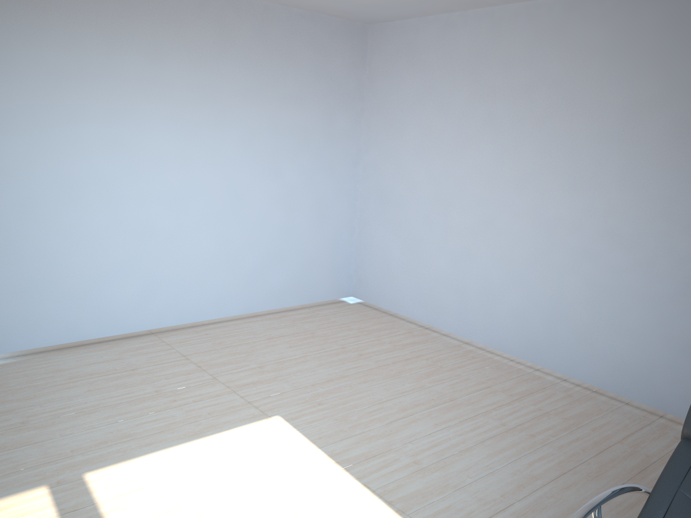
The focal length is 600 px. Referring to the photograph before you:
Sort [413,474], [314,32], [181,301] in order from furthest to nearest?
[314,32]
[181,301]
[413,474]

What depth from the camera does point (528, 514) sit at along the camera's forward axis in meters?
3.01

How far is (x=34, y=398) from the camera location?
3915mm

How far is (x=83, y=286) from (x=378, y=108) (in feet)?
10.9

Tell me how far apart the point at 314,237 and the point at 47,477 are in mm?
3632

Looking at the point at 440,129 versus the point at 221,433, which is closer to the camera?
the point at 221,433

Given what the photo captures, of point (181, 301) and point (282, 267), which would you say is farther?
point (282, 267)

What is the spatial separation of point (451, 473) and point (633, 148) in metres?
2.60

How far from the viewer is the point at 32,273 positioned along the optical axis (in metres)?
4.54

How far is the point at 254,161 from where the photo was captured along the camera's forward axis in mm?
5597

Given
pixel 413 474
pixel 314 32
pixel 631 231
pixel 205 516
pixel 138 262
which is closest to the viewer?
pixel 205 516

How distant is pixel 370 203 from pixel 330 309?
1202 millimetres

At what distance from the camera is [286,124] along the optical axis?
18.8 ft

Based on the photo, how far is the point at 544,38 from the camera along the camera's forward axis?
4.67 metres

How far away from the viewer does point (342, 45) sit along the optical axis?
19.6 feet

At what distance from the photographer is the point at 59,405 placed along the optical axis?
12.6 feet

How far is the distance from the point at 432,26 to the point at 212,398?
3.81 metres

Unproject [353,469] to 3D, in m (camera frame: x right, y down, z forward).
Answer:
(0.04, 1.17, 3.32)

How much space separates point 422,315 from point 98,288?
2983mm

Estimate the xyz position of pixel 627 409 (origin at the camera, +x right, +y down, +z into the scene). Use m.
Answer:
(2.03, 1.09, 4.31)

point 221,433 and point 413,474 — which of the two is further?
point 221,433

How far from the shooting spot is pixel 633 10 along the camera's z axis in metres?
4.14

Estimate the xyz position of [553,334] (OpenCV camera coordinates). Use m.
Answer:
(1.68, 0.61, 4.82)
